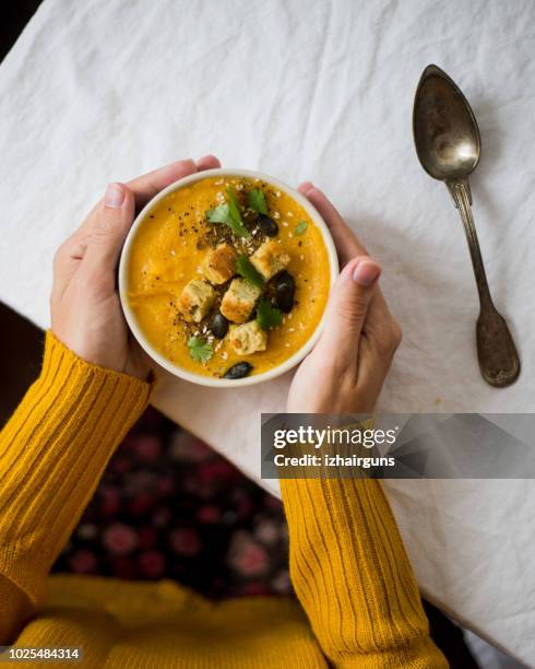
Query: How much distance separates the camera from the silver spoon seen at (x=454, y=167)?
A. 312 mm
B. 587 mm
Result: B. 587 mm
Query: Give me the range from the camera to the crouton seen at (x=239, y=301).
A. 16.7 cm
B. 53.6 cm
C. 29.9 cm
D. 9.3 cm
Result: B. 53.6 cm
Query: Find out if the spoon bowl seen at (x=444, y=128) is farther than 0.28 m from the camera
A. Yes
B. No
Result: A. Yes
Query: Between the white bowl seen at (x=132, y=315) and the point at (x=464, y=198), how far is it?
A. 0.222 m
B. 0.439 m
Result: A. 0.222 m
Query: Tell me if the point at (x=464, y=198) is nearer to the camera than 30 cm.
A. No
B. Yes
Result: A. No
